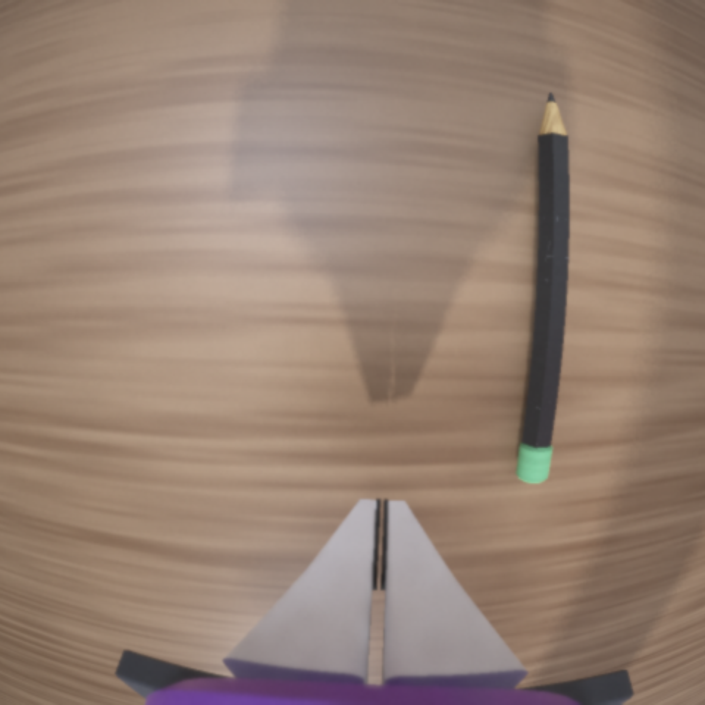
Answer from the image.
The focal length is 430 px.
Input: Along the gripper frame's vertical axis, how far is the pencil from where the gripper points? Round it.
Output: The pencil is 0.04 m up.
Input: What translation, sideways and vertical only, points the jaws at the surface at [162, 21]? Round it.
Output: You'd go 0.07 m left and 0.12 m up.
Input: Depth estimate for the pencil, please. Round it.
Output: Around 0.10 m.
